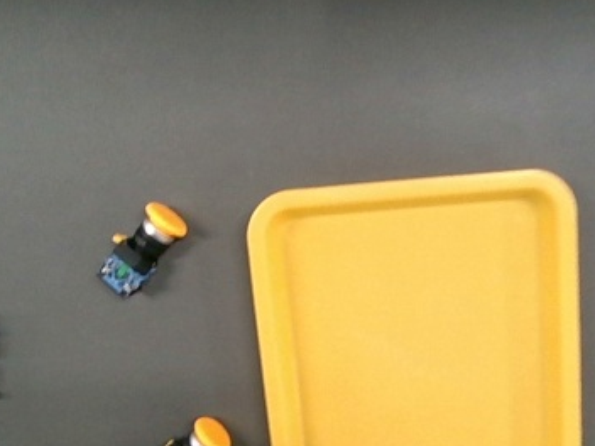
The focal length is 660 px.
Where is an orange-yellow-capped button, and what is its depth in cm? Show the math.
Position in the image: (164, 218)
Opposite edges: (145, 207), (186, 234)
Size in the image = sqrt((186 - 145)^2 + (234 - 207)^2) = 49 px
Actual size: about 3.9 cm
Distance from the camera = focal length * actual size / size in the image = 660 * 3.9 / 49 = 52.5 cm
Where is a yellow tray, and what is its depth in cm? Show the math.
Position in the image: (416, 299)
Opposite edges: (264, 382), (578, 356)
Size in the image = sqrt((578 - 264)^2 + (382 - 356)^2) = 315 px
Actual size: about 26.7 cm
Distance from the camera = focal length * actual size / size in the image = 660 * 26.7 / 315 = 55.9 cm
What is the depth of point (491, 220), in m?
0.55
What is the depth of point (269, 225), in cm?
53.5
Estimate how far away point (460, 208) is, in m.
0.55
